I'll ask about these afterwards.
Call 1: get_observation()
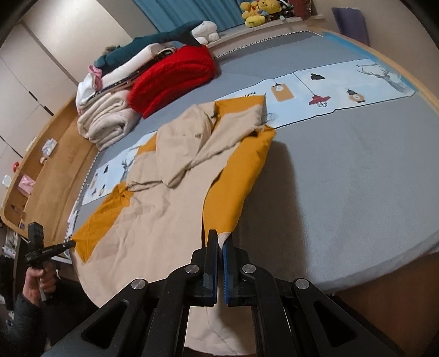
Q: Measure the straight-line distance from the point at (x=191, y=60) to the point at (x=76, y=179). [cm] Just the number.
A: 118.1
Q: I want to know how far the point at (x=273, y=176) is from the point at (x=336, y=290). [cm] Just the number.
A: 26.0
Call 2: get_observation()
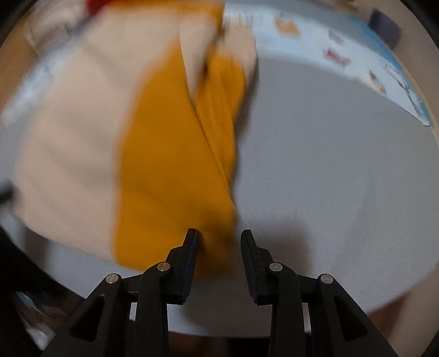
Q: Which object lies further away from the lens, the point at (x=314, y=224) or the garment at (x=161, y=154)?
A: point at (x=314, y=224)
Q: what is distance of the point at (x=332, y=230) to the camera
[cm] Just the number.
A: 15.7
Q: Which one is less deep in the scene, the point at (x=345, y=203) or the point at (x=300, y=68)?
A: point at (x=345, y=203)
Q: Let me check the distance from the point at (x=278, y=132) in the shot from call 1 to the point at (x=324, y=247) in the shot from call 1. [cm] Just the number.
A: 30.2
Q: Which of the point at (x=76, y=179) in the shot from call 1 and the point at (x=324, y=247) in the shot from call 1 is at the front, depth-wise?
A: point at (x=324, y=247) in the shot from call 1
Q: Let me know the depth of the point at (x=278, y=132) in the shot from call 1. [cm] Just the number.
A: 42.7
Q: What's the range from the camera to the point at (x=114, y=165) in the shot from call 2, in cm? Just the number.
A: 13.6
